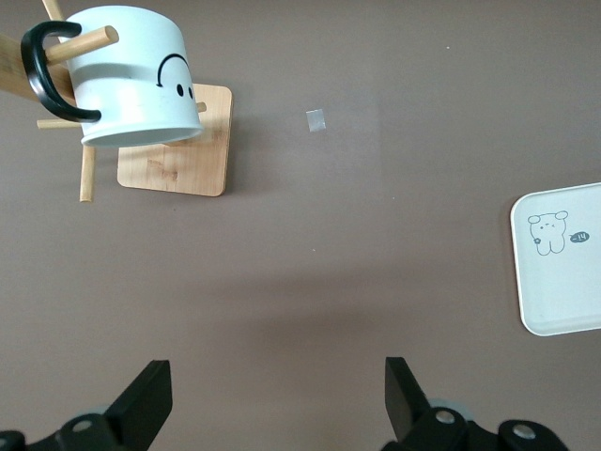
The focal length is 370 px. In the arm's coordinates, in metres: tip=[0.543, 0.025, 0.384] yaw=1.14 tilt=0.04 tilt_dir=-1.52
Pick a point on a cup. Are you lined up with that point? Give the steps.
Cup: pixel (132, 85)
Spot straight below the gripper: (306, 243)
Offset right in the picture: about -0.112 m
Offset up in the picture: about 0.157 m
Picture right, in the arm's axes = (cos(yaw), sin(yaw)) = (cos(1.14), sin(1.14)) = (0.418, 0.909)
Picture up, in the arm's axes = (-sin(yaw), cos(yaw)) = (-0.909, 0.418)
Move = offset right * picture right + offset up * picture up = -0.112 * (0.418, 0.909) + 0.157 * (-0.909, 0.418) = (-0.190, -0.036) m
Target = tip + move = (0.543, 0.025) + (-0.190, -0.036) = (0.353, -0.011) m
Length of the move = sqrt((-0.190)^2 + (-0.036)^2) = 0.193 m
Lined up (within 0.02 m)? 0.193 >= 0.02, so no
